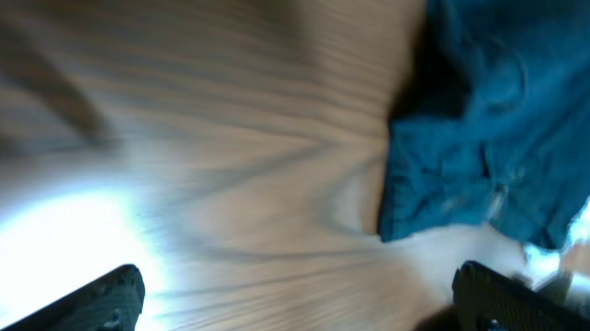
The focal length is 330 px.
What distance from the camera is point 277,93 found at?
0.529ft

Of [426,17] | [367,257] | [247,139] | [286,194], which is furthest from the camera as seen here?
[367,257]

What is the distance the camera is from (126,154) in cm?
13.0

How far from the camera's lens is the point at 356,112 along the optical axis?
19.8cm

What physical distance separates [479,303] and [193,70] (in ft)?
0.417

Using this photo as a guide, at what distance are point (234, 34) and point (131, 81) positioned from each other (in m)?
0.046

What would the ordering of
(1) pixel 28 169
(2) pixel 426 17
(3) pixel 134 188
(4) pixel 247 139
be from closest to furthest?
1. (1) pixel 28 169
2. (3) pixel 134 188
3. (4) pixel 247 139
4. (2) pixel 426 17

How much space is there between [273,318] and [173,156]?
0.422ft

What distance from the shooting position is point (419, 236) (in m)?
0.290

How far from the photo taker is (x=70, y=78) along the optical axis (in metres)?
0.112

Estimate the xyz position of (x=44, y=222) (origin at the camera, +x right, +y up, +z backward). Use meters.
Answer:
(-0.092, -0.021, -0.121)

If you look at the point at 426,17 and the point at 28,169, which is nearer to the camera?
the point at 28,169

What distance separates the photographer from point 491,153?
296mm

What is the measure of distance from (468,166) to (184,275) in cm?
25.3

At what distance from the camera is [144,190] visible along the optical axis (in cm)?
13.8

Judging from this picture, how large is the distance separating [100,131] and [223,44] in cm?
5.9

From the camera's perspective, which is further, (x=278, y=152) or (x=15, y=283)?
(x=278, y=152)

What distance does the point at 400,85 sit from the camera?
8.39 inches

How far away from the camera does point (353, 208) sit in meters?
0.223

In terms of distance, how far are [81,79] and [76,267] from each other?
0.243 ft

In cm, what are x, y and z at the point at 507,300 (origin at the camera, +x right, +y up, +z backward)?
(4.7, -3.0, -7.1)

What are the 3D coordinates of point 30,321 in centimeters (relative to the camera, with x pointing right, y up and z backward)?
(-5.1, -3.0, -6.3)

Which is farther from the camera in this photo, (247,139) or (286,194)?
(286,194)
